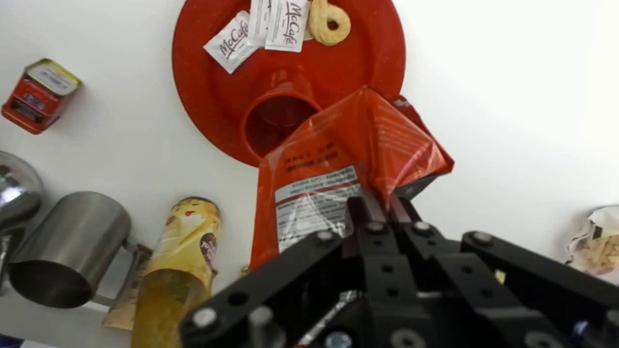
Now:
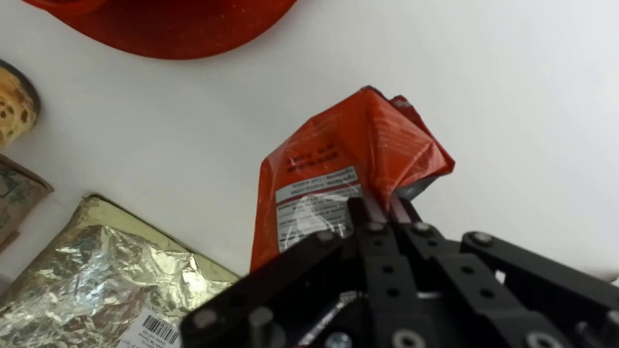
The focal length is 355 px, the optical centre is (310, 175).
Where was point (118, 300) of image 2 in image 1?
hidden
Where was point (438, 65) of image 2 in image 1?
[460, 136]
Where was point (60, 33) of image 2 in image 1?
[245, 177]
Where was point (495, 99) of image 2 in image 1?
[494, 143]
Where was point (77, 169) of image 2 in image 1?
[243, 257]
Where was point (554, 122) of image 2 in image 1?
[529, 145]
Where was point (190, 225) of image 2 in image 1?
hidden
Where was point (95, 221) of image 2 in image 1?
hidden
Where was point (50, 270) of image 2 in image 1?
hidden
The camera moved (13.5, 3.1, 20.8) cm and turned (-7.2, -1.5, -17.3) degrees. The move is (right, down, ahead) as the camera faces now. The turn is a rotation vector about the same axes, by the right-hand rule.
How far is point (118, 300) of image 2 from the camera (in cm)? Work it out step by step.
Same point in image 1: hidden, so can't triangulate
Depth by eye ≈ 38.3 cm
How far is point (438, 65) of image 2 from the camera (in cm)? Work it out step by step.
Same point in image 1: (460, 136)
Lens distortion: small
Without the rotation = (460, 136) rotated by (7.2, 1.5, 17.3) degrees = (485, 139)
Disparity in y = 139 - 65 = 74 px
Pixels from centre = 139 - 175 = -36 px
Depth = (focal length * move down - pixels from centre * move ahead) / disparity = (355 * 3.1 - (-36) * 20.8) / 74 = (1100.5 - (-748.8)) / 74 = 1849.3 / 74 = 25.0 cm
